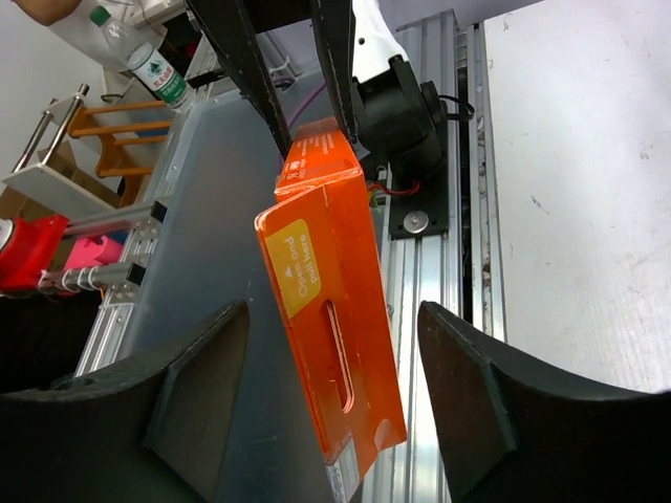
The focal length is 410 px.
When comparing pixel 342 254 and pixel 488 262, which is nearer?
pixel 342 254

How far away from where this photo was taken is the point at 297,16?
205mm

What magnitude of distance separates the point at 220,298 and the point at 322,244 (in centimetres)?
48.8

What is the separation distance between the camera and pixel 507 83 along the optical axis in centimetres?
51.8

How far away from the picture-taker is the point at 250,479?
0.43 meters

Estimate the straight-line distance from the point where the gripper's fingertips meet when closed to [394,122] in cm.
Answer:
29.6

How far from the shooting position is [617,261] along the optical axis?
368mm

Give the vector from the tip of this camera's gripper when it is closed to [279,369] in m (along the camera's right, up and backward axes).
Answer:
(-0.059, -0.119, -0.328)

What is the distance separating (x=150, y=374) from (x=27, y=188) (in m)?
1.49

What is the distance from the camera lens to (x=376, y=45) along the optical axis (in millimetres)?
395

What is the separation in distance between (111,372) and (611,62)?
577 mm

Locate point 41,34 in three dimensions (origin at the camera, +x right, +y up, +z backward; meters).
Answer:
(-1.280, 0.948, -1.790)

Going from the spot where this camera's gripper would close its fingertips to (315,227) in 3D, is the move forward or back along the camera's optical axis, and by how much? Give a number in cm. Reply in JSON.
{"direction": "back", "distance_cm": 4.0}

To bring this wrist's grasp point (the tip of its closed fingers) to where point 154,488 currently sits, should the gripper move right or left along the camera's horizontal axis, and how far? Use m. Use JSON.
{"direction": "left", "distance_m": 0.032}

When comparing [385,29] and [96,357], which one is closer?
[385,29]

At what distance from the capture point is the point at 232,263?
1.939ft

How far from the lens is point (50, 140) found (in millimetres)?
1288

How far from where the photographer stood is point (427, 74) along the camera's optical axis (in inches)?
23.07

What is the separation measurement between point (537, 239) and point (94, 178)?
4.723 feet

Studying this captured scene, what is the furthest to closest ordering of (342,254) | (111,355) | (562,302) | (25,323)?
1. (25,323)
2. (111,355)
3. (562,302)
4. (342,254)

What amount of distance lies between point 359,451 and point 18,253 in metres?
0.86

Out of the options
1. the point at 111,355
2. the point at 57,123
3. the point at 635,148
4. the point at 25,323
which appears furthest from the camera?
the point at 57,123

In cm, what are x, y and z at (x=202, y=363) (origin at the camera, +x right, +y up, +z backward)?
(-3.3, -2.9, -10.4)

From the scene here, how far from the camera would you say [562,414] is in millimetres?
54

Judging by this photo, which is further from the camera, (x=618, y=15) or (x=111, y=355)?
(x=111, y=355)

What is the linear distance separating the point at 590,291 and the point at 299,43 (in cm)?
59.1

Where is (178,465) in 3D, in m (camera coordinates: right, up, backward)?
(-0.034, -0.047, -0.089)
